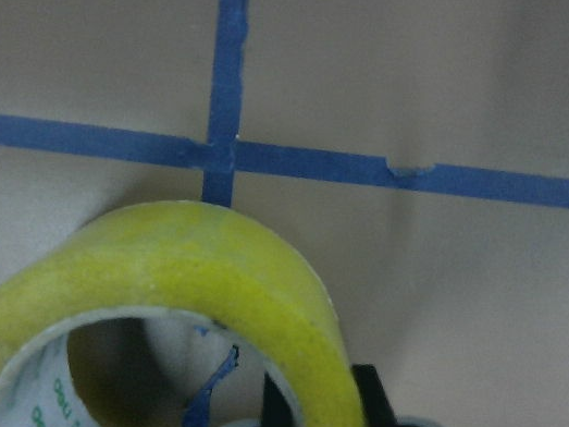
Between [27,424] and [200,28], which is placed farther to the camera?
[200,28]

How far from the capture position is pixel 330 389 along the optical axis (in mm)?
119

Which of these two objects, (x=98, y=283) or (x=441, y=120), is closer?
(x=98, y=283)

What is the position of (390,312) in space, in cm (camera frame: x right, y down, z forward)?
(3.8, 3.5, 18.0)

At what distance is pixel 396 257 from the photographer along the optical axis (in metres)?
0.17

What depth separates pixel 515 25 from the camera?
0.16 metres

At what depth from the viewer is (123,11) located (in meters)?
0.15

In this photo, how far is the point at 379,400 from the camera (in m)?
0.13

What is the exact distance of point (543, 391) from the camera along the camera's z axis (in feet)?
0.62

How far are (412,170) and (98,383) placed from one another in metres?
0.13

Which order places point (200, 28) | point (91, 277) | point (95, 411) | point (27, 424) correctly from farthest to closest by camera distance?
point (95, 411)
point (200, 28)
point (27, 424)
point (91, 277)

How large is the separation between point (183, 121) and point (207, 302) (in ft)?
0.24

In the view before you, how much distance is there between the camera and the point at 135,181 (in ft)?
0.55

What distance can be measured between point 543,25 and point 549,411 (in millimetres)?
139

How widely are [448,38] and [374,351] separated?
109 millimetres

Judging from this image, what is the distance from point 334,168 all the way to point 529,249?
2.92 inches

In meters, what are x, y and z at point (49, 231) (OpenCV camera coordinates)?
(-0.080, 0.006, 0.171)

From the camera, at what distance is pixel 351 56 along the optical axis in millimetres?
159

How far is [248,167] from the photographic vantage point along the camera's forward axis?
167mm

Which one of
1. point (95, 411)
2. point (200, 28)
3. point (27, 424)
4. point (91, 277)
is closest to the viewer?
point (91, 277)

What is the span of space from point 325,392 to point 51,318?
6.4 centimetres

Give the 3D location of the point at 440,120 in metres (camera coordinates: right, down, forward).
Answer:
(0.050, -0.030, 0.164)

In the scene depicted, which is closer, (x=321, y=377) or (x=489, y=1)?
(x=321, y=377)
